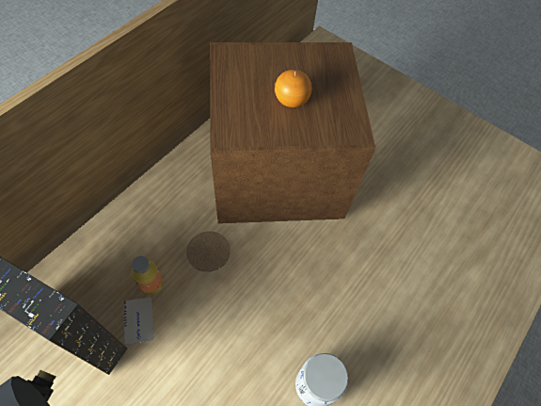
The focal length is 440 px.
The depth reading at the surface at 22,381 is 37.4 centimetres.
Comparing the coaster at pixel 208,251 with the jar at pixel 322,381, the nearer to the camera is the jar.
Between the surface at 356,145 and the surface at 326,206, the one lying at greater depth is the surface at 326,206.
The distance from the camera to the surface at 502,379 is 83.2 centimetres.
